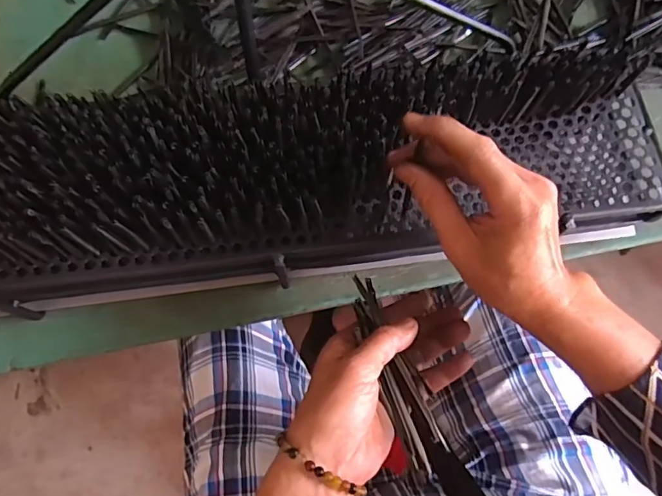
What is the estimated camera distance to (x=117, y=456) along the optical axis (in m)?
0.940

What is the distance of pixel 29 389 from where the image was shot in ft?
3.176

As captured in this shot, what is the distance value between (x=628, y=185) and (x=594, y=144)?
0.042m

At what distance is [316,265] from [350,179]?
0.260 ft

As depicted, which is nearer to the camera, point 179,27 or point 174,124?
point 174,124

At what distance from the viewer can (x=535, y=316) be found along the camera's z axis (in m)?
0.287

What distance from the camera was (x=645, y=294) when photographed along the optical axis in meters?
1.096

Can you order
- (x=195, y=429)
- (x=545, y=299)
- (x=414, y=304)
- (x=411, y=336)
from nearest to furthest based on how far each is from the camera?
(x=545, y=299) < (x=411, y=336) < (x=414, y=304) < (x=195, y=429)

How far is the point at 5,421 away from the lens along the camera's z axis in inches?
37.50

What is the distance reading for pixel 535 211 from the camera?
0.820 ft

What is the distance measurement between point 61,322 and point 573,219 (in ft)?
1.394

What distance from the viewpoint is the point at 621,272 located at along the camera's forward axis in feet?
3.620

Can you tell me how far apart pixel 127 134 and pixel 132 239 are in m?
0.073

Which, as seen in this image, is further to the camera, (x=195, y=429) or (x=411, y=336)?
(x=195, y=429)

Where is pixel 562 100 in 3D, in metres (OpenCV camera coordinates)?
(0.186, -0.118, 0.390)

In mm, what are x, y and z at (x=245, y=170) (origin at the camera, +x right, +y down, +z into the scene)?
(-59, -52, 325)

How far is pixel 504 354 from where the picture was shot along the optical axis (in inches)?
18.41

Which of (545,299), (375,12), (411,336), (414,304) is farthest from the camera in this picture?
(375,12)

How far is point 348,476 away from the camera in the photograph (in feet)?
0.921

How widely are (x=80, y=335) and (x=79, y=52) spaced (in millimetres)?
294

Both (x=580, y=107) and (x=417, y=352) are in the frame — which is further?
(x=580, y=107)

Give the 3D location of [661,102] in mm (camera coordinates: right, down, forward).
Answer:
(337, -149, 498)

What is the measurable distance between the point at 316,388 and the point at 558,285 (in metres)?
0.155
